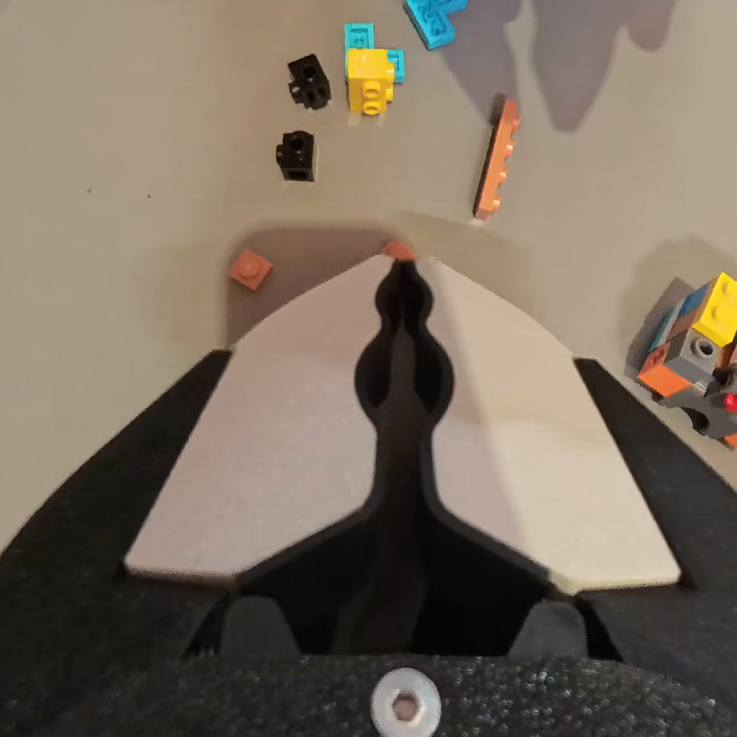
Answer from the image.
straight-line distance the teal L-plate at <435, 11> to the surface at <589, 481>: 5.3 inches
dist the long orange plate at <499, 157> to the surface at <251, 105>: 2.7 inches
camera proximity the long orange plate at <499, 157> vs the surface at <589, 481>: The surface at <589, 481>
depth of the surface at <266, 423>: 3.4 inches
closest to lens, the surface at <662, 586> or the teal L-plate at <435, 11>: The surface at <662, 586>
